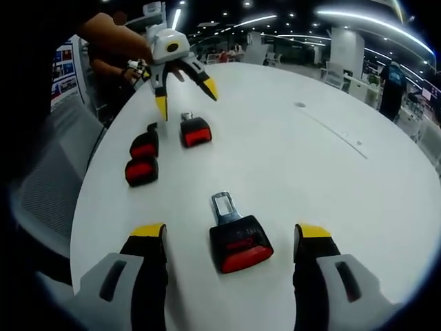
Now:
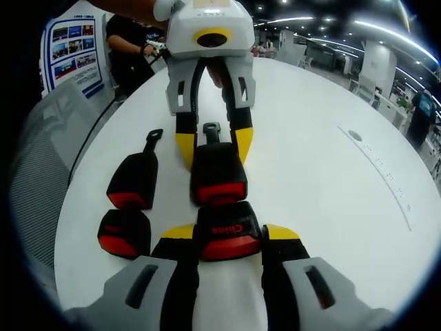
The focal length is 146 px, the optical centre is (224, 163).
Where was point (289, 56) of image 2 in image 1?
[257, 55]
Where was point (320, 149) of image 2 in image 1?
[264, 117]
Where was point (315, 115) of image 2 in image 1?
[265, 99]
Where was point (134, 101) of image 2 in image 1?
[128, 113]
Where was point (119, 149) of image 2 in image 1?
[128, 141]
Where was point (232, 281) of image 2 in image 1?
[210, 184]
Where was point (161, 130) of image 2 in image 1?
[157, 125]
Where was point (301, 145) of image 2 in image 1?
[250, 117]
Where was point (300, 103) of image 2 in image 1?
[254, 93]
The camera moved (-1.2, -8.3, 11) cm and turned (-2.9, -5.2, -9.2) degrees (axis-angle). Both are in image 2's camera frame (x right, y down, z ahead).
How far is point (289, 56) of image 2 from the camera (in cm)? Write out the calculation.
Same point in image 1: (257, 55)
Lens distortion: too large to triangulate
Depth ≈ 98.1 cm
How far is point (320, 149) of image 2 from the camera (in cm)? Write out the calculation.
Same point in image 1: (264, 117)
Lens distortion: too large to triangulate
Depth ≈ 19.5 cm
